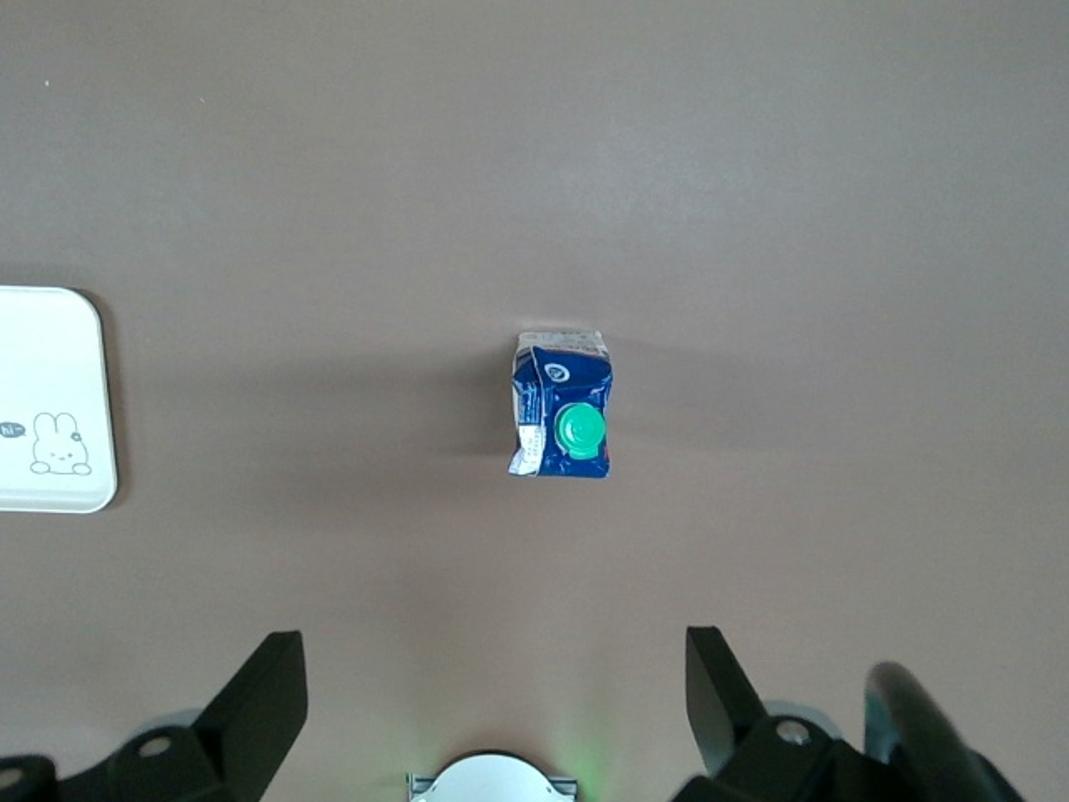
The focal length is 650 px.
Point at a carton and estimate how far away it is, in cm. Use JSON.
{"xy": [563, 426], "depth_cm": 41.0}
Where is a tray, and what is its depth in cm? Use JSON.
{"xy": [50, 420], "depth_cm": 62.2}
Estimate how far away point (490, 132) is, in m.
0.566
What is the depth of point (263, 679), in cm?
12.6
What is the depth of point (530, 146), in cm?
56.7
